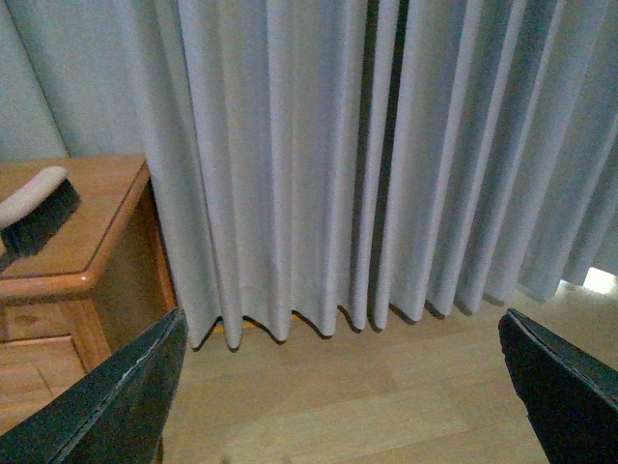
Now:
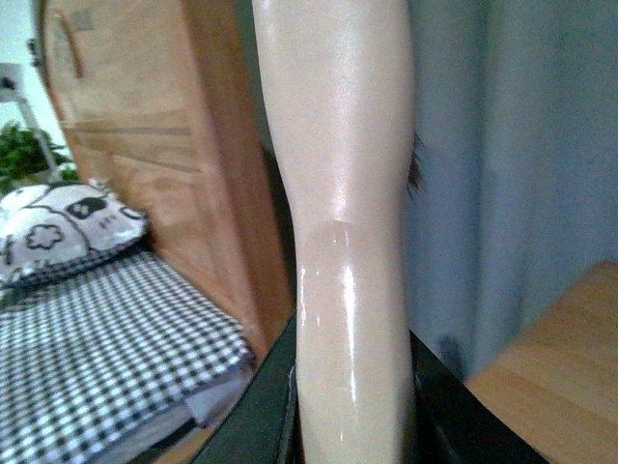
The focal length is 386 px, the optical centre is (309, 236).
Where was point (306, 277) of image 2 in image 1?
moved
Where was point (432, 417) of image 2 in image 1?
on the gripper
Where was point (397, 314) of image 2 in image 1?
moved
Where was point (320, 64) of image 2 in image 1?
out of view
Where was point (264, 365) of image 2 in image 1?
on the gripper
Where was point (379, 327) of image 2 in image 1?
moved
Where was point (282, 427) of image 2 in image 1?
on the gripper
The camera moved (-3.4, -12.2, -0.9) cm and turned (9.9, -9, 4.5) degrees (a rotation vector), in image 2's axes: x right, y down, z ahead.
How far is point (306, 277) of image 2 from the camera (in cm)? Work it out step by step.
Match in image 1: it moved, so can't triangulate
Depth ~ 7.8 cm
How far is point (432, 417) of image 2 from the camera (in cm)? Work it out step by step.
Match in image 1: it moves with the camera, so can't triangulate
Depth ~ 6.5 cm
